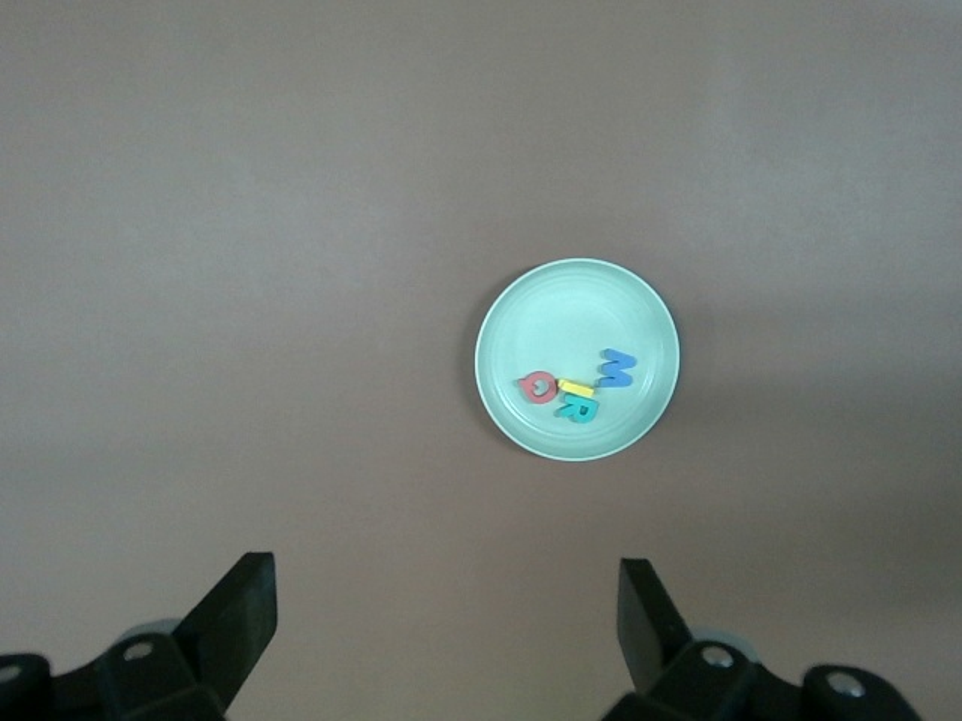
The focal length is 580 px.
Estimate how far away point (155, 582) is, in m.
0.619
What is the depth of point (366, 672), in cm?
64.1
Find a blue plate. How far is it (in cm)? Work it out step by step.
Pixel: (573, 308)
Edge pixels: (475, 359), (678, 359)
Span in the image = 678 - 475 = 203 px
Actual span ≈ 19.9 cm
Depth = focal length · actual span / span in the image = 580 · 19.9 / 203 = 56.9 cm
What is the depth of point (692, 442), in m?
0.608
